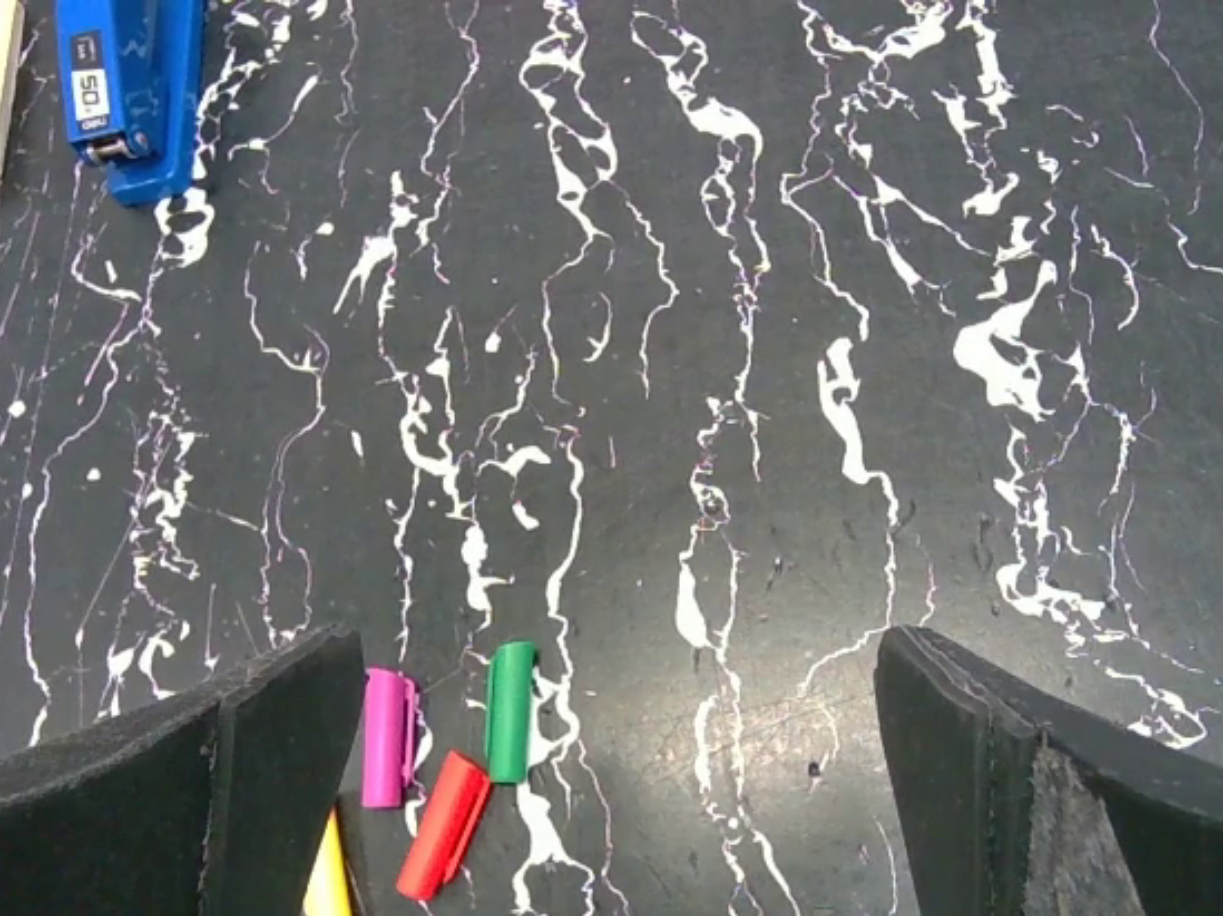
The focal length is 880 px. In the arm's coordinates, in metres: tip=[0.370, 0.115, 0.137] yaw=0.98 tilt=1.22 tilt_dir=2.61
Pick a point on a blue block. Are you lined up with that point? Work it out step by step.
Blue block: at (130, 79)
Where the gripper would land if lowered vertically: (699, 731)
Gap right in the image ≈ -0.207 m
Gap up in the image ≈ 0.246 m
Image right, in the arm's axes = (cos(yaw), sin(yaw)) = (cos(0.98), sin(0.98)) = (0.557, 0.830)
Image up, in the arm's axes = (-sin(yaw), cos(yaw)) = (-0.830, 0.557)
Move = gap right × image right + gap up × image up = -0.207 × (0.557, 0.830) + 0.246 × (-0.830, 0.557) = (-0.319, -0.035) m
Target = tip + move = (0.370, 0.115) + (-0.319, -0.035) = (0.051, 0.080) m
Length of the move = √((-0.319)² + (-0.035)²) = 0.321 m
Lined up (within 0.02 m)? 0.321 ≥ 0.02, so no
